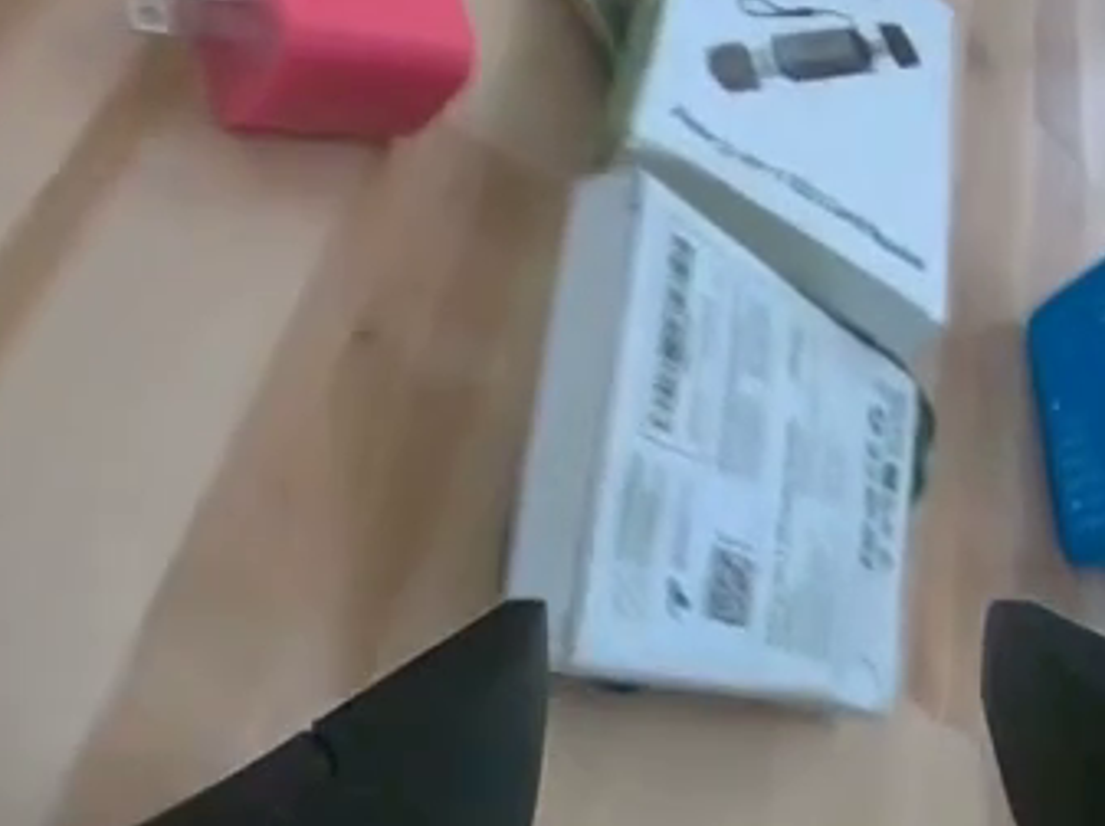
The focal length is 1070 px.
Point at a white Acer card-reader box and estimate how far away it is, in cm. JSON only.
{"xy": [719, 447], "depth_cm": 19.6}
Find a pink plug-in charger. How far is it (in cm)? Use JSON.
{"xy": [319, 11], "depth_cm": 17.9}
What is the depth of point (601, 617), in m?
0.17
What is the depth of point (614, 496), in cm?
17.4
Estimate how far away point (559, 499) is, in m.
0.17
